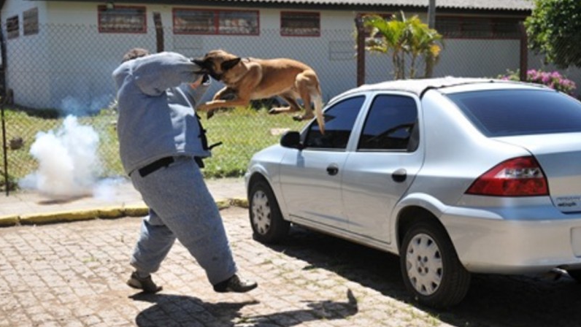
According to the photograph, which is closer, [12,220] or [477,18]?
[12,220]

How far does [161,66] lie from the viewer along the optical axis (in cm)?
491

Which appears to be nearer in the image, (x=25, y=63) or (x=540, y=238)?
(x=540, y=238)

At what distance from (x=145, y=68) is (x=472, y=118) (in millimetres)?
2281

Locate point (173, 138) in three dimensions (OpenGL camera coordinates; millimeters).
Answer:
(-804, 173, -5031)

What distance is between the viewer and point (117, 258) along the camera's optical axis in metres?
6.93

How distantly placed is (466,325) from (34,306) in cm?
314

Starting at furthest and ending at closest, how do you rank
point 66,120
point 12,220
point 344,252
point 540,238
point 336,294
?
point 66,120 → point 12,220 → point 344,252 → point 336,294 → point 540,238

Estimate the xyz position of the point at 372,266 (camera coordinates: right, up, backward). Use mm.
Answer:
(725, -911, -6465)

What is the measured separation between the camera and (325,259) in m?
6.74

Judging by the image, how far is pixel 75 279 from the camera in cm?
623

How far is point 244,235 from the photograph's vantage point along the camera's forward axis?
7816 mm

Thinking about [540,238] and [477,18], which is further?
[477,18]

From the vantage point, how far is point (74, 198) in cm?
965

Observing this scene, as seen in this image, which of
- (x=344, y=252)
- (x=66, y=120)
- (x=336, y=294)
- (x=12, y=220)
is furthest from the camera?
(x=66, y=120)

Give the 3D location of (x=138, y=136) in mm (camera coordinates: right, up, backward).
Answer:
(-1052, 184, -5062)

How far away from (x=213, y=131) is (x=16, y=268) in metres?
9.17

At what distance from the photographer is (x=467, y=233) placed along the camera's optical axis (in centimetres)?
474

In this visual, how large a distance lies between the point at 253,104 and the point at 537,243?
7905 mm

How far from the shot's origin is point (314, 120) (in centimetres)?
664

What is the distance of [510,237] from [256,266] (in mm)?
2647

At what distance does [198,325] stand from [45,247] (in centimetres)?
298

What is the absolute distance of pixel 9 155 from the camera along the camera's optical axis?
1205 centimetres
